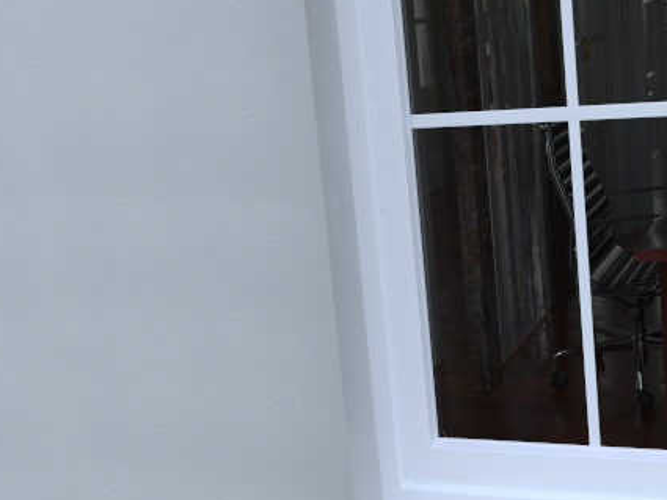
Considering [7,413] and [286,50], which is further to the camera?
[7,413]

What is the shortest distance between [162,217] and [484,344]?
2.81 m

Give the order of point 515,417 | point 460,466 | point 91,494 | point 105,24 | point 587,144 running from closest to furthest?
point 460,466
point 105,24
point 91,494
point 515,417
point 587,144

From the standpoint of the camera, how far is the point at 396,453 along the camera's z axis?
95.6 inches

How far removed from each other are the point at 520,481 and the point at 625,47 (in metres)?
5.66

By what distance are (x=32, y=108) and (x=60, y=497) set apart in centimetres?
83

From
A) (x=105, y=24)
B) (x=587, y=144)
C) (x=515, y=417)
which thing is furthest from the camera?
(x=587, y=144)

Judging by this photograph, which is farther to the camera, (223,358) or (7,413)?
(7,413)

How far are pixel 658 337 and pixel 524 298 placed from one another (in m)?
0.83

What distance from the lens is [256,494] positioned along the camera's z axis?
2718 millimetres

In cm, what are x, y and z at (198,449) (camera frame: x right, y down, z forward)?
(-27, 39, 274)

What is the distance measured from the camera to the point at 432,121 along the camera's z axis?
2305 mm

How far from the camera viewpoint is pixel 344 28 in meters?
2.28

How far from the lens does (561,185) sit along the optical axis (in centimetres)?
502

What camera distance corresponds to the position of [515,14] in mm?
5877

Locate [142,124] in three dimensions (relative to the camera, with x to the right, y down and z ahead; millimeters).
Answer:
(-365, -239, 2624)

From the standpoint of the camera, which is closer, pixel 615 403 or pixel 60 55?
pixel 60 55

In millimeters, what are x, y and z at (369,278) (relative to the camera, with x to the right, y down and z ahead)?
(60, 48, 2370)

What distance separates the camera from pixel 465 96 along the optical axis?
5088mm

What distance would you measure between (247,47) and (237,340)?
561 millimetres

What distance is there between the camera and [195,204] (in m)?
2.62

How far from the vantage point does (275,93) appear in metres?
2.50

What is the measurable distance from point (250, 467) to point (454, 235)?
18.2 feet
